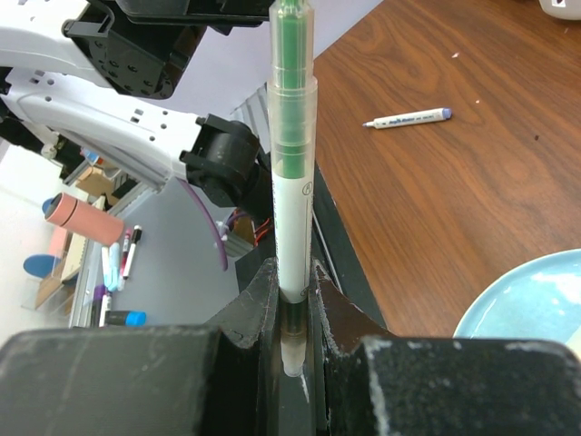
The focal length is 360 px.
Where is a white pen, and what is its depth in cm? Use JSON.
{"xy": [442, 113], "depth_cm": 39.3}
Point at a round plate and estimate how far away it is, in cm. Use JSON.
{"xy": [533, 303], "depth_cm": 26.6}
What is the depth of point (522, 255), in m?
0.292
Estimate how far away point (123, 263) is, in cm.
68.4
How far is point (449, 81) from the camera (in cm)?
42.0
